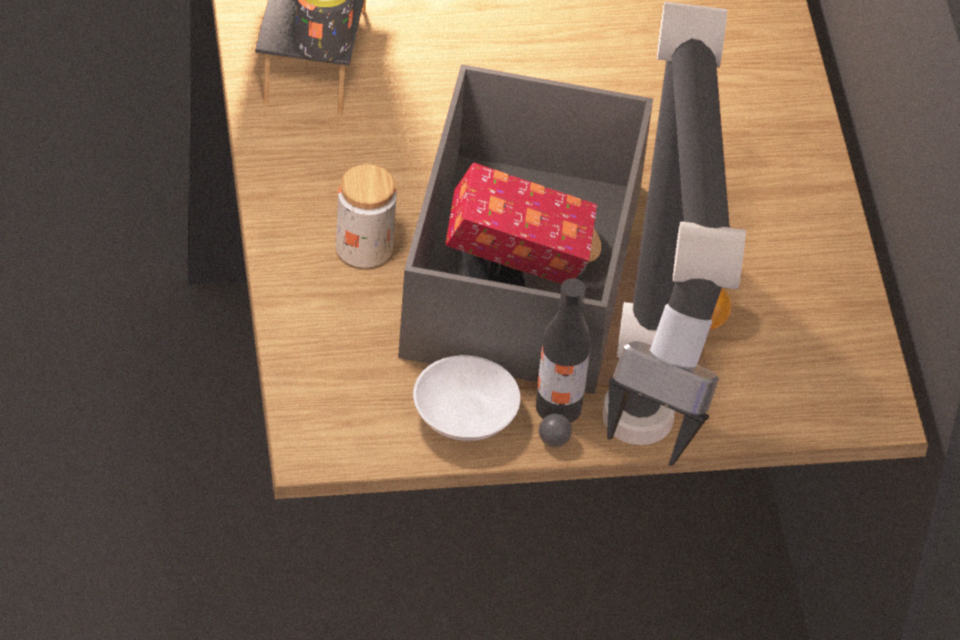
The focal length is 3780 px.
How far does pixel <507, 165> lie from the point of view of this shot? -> About 5.14 metres
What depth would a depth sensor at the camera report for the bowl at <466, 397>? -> About 4.85 metres
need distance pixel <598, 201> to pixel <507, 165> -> About 0.14 metres
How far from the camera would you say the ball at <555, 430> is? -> About 4.79 metres
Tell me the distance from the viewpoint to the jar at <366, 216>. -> About 4.92 metres
